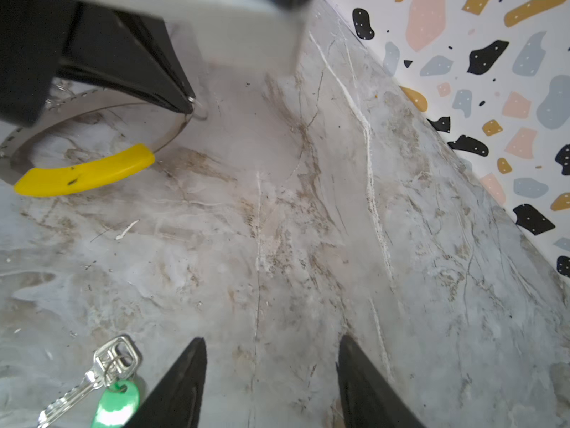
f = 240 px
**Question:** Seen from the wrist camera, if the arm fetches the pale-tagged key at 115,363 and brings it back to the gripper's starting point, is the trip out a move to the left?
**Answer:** yes

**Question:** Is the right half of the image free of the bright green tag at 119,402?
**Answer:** yes

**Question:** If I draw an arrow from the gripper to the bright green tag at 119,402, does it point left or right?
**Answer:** left

